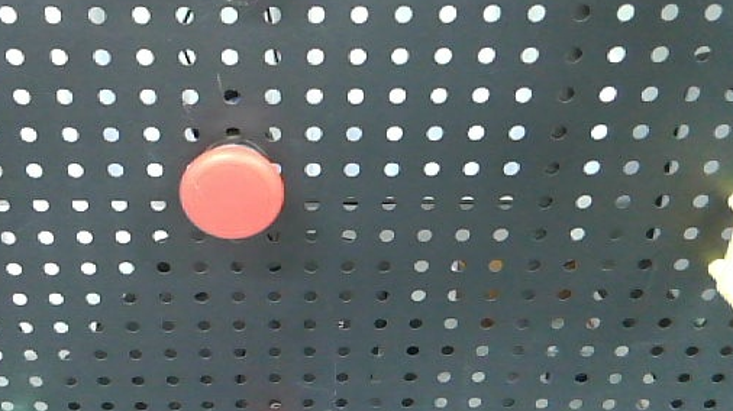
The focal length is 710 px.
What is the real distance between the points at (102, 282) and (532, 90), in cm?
19.4
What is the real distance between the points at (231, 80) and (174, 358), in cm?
13.7
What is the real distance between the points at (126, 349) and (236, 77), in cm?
14.0
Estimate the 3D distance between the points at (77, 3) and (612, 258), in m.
0.241
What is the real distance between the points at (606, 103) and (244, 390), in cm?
20.3
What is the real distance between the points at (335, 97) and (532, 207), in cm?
9.7
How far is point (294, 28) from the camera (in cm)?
25.9
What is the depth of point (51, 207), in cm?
29.2
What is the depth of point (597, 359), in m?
0.330
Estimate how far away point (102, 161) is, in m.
0.282
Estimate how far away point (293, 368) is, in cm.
33.0
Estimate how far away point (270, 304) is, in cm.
31.5
